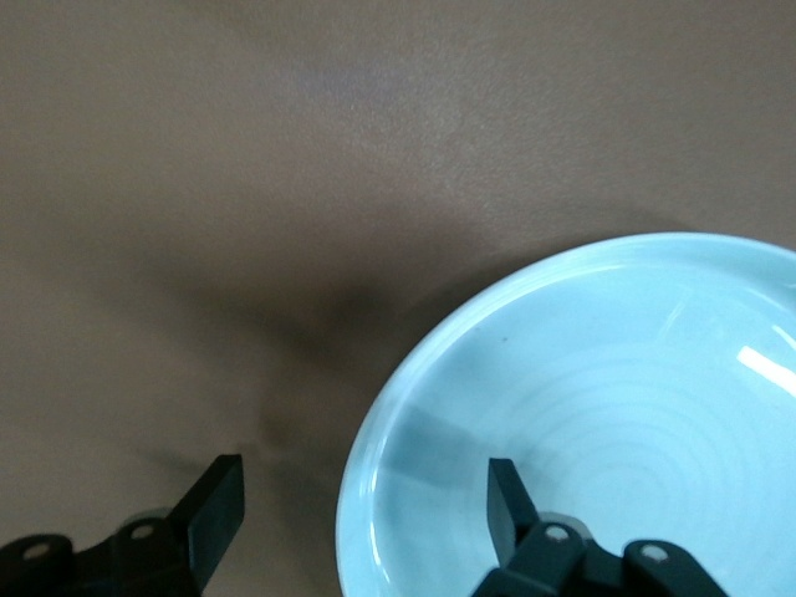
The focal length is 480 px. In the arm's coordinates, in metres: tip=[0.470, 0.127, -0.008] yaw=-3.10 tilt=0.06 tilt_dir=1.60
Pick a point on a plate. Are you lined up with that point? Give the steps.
Plate: at (626, 367)
Spot straight below the gripper: (369, 475)
Gap right in the picture ≈ 0.082 m
Gap up in the picture ≈ 0.040 m
Picture right, in the arm's axes = (cos(yaw), sin(yaw)) = (cos(-3.10), sin(-3.10)) = (-0.999, -0.042)
Picture up, in the arm's axes = (-sin(yaw), cos(yaw)) = (0.042, -0.999)
Move = gap right × picture right + gap up × picture up = 0.082 × (-0.999, -0.042) + 0.040 × (0.042, -0.999) = (-0.080, -0.043) m
Goal = tip + move = (0.470, 0.127) + (-0.080, -0.043) = (0.390, 0.084) m
Length of the move = √((-0.080)² + (-0.043)²) = 0.091 m
Lined up (within 0.02 m)? 0.091 ≥ 0.02, so no
